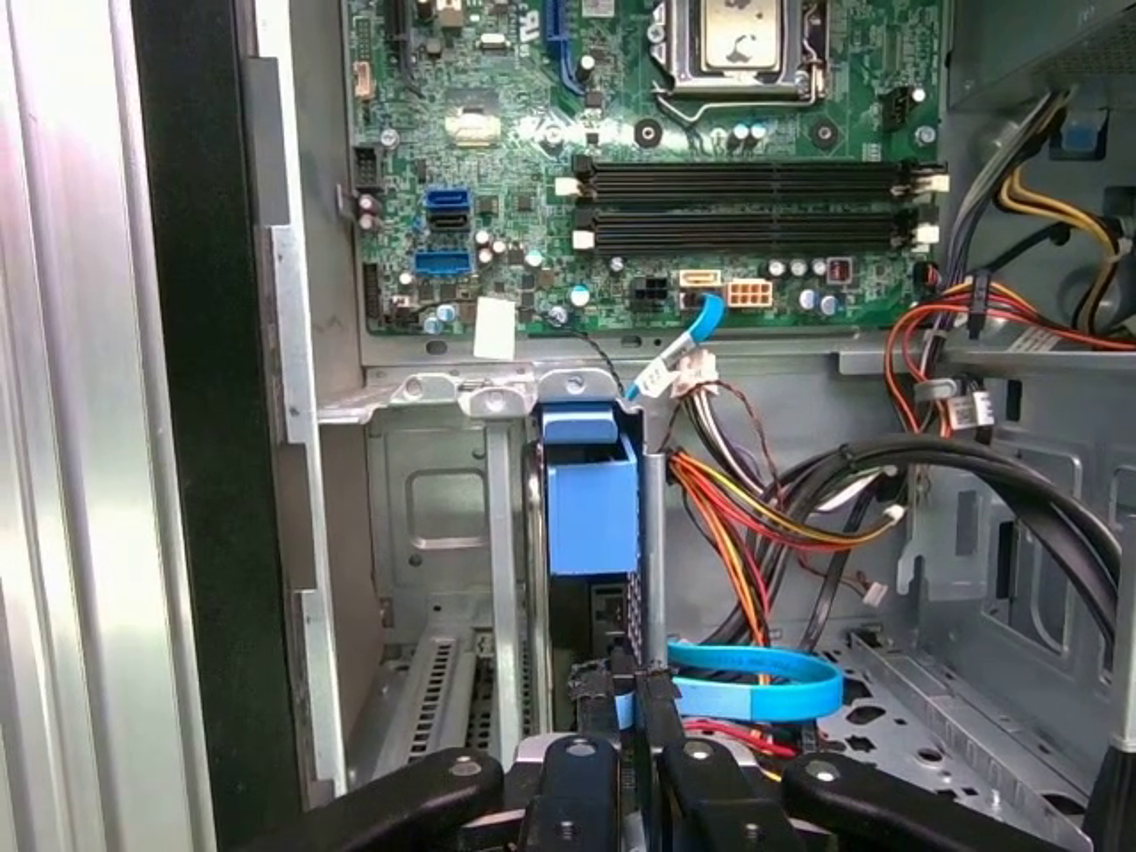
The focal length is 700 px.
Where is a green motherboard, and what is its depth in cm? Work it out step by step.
Position in the image: (490, 102)
Opposite edges: (354, 167), (920, 167)
Apparent span = 920 - 354 = 566 px
Real span ≈ 23.1 cm
Depth = focal length * real span / apparent span = 700 * 23.1 / 566 = 28.6 cm
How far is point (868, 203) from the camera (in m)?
0.299
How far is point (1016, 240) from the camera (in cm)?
31.7
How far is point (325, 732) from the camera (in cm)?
15.6
